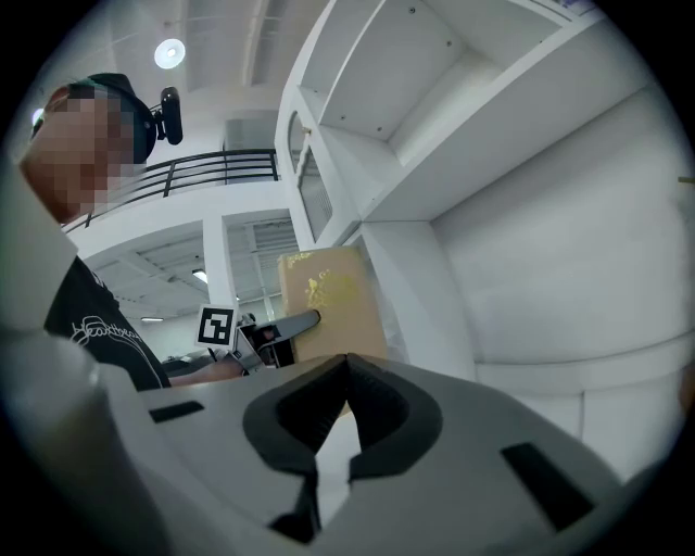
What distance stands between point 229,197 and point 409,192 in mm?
2053

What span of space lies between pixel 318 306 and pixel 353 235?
0.533 feet

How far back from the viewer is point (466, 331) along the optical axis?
358 millimetres

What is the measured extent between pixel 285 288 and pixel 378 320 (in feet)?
0.603

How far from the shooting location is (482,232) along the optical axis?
12.05 inches

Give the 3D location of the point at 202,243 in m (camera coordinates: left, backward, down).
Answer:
(2.156, -1.950, -0.485)

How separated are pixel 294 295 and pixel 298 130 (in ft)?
1.864

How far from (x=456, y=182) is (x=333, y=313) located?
1.058 feet

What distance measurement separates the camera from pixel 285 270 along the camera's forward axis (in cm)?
28.3

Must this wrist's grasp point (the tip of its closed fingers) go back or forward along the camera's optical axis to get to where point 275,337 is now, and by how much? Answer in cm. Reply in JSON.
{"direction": "forward", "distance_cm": 11.5}

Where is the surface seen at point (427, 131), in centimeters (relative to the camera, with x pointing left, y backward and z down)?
(-21.5, -33.0, -38.9)

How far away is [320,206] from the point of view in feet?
1.373

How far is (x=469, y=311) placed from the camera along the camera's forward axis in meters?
0.362

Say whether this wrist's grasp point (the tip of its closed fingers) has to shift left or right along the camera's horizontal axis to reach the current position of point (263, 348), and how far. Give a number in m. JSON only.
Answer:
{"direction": "left", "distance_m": 0.119}

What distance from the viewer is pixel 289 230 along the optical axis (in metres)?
2.512

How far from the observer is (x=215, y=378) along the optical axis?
188 millimetres

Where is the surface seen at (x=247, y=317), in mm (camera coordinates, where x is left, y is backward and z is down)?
(164, -240, 68)

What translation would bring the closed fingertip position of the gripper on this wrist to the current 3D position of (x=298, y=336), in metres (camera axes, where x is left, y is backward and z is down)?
(0.074, -0.147, 0.045)

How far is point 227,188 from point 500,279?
7.709ft

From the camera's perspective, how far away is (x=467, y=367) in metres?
0.328

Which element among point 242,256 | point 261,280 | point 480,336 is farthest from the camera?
point 261,280

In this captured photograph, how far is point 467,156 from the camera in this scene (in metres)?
0.168

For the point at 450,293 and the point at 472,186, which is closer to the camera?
the point at 472,186

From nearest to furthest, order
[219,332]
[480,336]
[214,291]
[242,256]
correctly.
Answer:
[219,332] < [480,336] < [214,291] < [242,256]

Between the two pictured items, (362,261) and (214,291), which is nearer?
(362,261)

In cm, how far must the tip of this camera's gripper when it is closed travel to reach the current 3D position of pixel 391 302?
19.0

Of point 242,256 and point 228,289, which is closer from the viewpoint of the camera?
point 228,289
